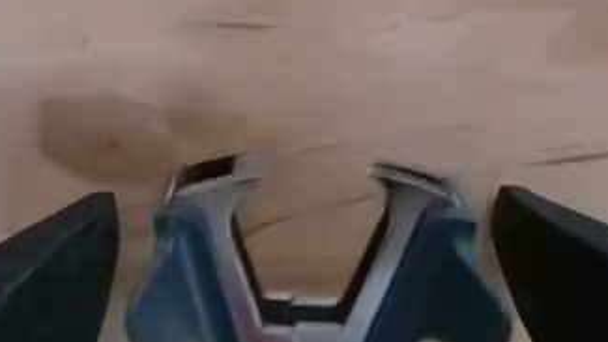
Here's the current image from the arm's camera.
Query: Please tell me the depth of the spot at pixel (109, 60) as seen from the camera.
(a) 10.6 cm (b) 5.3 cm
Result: a
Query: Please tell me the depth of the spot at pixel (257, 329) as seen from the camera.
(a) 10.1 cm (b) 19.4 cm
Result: a
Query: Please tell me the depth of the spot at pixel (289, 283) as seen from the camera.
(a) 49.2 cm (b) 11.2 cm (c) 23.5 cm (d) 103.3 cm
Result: b
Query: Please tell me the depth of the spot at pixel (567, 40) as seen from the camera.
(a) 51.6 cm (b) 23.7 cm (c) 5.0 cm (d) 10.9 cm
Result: d
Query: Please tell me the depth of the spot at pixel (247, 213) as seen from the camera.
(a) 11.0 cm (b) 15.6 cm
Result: a
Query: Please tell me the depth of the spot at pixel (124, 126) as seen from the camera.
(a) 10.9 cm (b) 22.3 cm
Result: a
